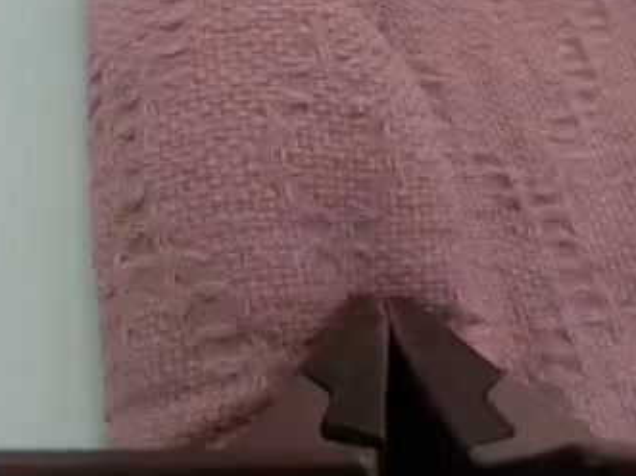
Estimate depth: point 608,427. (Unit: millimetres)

125

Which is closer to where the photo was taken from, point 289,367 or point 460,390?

point 460,390

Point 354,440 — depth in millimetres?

61

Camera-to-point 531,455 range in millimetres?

56

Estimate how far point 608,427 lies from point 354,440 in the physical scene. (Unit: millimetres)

86

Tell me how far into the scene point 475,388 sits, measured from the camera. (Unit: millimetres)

72

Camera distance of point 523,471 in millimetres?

53

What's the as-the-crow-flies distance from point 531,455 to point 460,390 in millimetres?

16

